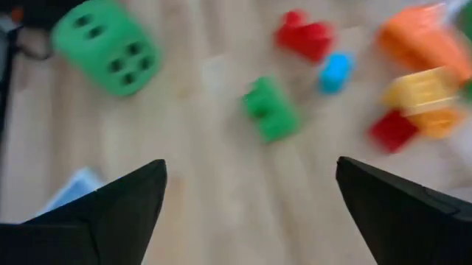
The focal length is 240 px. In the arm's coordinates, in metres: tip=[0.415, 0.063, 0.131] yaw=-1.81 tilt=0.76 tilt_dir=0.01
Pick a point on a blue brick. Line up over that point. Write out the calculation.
Blue brick: pixel (335, 74)
Spot straight below the gripper: (276, 199)
Gap right in the image ≈ 0.067 m
Gap up in the image ≈ 0.117 m
Image right, in the arm's axes = (cos(yaw), sin(yaw)) = (cos(-1.81), sin(-1.81)) = (-0.237, -0.972)
Image up, in the arm's axes = (-sin(yaw), cos(yaw)) = (0.972, -0.237)
Move = gap right × image right + gap up × image up = 0.067 × (-0.237, -0.972) + 0.117 × (0.972, -0.237) = (0.098, -0.093) m
Target = tip + move = (0.415, 0.063) + (0.098, -0.093) = (0.513, -0.030) m
Length of the move = √(0.098² + (-0.093)²) = 0.135 m
Lined up before moving (within 0.02 m)? 0.135 ≥ 0.02, so no
